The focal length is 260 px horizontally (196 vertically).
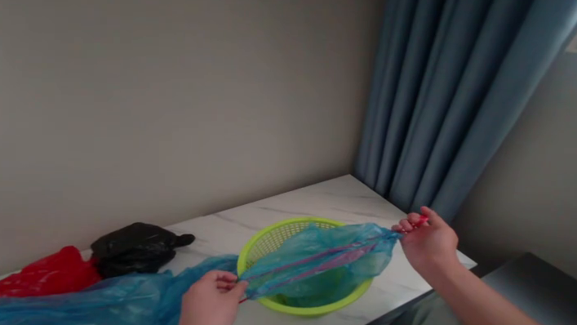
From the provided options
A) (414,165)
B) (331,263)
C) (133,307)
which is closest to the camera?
(331,263)

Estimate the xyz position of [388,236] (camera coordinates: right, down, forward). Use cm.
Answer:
(16.2, 16.0, 37.8)

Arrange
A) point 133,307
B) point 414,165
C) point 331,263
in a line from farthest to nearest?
point 414,165, point 133,307, point 331,263

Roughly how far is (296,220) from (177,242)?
14.56 inches

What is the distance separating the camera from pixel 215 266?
2.048ft

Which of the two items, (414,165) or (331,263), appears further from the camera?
(414,165)

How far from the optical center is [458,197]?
0.652m

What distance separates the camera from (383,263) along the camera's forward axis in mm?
373

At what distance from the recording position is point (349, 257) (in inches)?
14.68

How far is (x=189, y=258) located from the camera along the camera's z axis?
69.9cm

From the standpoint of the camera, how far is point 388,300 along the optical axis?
522 mm

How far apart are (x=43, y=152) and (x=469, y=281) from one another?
3.703 feet

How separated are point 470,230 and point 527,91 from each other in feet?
1.565

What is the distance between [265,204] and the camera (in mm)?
871

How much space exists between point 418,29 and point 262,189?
0.636 m

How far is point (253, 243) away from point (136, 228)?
379 mm

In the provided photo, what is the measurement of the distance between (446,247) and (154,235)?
0.677 m

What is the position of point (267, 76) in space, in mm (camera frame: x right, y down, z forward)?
(-53, -303, 815)

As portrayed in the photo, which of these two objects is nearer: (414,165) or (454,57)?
(454,57)

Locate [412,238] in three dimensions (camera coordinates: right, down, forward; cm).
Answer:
(20.4, 16.6, 37.7)

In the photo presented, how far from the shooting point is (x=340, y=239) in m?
0.448

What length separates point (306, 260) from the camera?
386mm

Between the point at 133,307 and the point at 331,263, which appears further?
the point at 133,307
